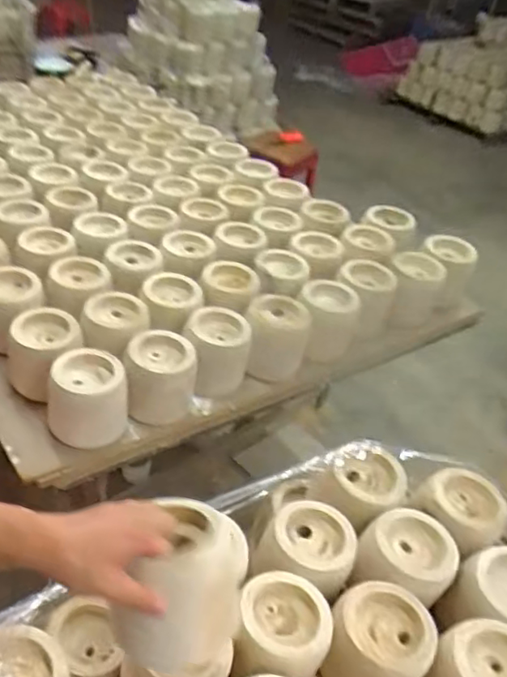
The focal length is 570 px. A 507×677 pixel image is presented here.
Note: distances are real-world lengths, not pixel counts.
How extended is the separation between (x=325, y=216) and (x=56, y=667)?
1.179m

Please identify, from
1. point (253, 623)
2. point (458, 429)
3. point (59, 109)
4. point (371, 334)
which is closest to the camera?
point (253, 623)

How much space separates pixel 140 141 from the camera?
64.75 inches

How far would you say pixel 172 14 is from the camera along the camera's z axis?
2528 mm

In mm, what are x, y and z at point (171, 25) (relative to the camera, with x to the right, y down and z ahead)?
(-361, -1251, 2533)

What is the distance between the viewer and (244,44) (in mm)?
2616

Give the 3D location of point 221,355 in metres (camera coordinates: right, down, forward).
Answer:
(-0.068, 0.039, 1.137)

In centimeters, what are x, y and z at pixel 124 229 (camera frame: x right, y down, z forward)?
(-28.8, -23.1, 126.7)

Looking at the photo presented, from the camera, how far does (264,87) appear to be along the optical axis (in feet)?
8.606

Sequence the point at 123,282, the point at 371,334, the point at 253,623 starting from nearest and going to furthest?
the point at 253,623, the point at 123,282, the point at 371,334

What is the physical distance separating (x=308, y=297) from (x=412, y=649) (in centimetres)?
69.9

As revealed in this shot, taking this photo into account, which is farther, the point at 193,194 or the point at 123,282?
the point at 193,194

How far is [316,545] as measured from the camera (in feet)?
2.678

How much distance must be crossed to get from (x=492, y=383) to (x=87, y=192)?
147.1cm

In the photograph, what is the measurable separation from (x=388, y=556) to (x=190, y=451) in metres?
1.057

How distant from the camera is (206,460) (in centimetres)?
179.5

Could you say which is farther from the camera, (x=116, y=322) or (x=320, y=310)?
(x=320, y=310)

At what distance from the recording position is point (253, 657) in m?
0.660

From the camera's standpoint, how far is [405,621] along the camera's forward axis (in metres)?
0.738

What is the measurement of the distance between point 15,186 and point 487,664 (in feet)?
4.224

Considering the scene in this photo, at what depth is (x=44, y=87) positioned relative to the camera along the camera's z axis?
183.1 centimetres

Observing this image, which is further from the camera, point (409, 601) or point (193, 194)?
point (193, 194)

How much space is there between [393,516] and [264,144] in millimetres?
1913
